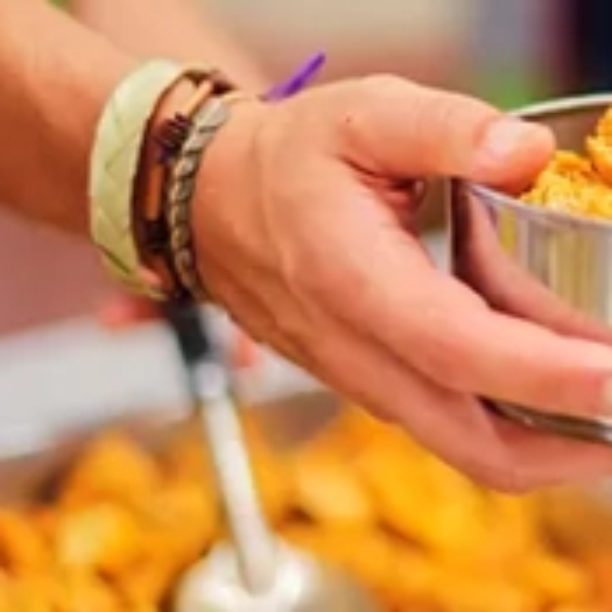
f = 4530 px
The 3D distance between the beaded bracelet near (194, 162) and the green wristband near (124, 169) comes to 3 cm.
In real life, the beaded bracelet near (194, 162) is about 8 cm long.
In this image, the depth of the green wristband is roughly 128 cm.
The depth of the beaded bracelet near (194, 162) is 126 cm.
